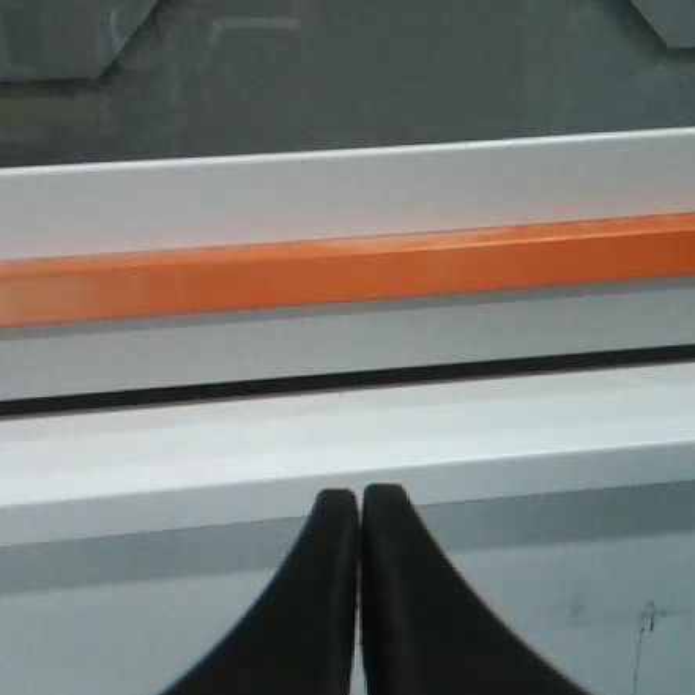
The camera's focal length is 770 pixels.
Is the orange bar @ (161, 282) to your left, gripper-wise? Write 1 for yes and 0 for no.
1
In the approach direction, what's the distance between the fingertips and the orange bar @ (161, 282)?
~0.196 m
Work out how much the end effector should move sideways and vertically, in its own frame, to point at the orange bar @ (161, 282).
left: 0.076 m, down: 0.021 m
